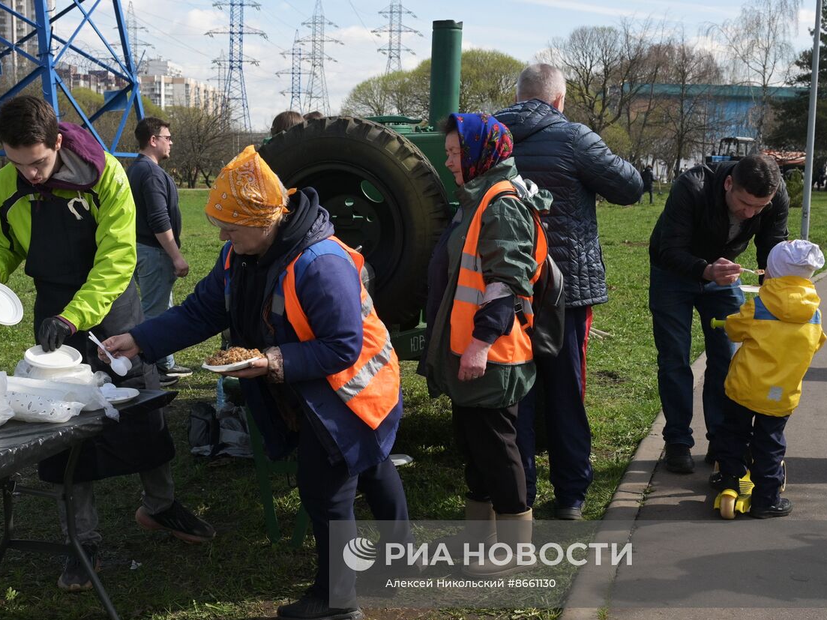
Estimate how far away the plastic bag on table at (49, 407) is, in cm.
288.1
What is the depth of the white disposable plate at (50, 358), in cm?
306.1
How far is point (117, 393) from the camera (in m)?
3.152
